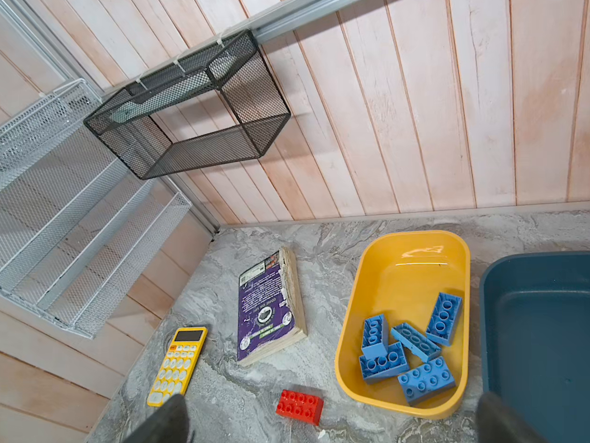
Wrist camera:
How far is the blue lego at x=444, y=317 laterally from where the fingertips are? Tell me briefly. Just about 164 mm right.
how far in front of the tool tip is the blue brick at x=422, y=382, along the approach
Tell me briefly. 206 mm ahead.
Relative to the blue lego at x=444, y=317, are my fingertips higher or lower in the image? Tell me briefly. The fingertips are lower in the image.
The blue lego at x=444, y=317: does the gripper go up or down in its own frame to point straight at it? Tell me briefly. It's down in the gripper's frame.
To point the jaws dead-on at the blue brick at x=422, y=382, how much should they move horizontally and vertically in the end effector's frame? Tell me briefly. Move 118 mm right and 245 mm down.
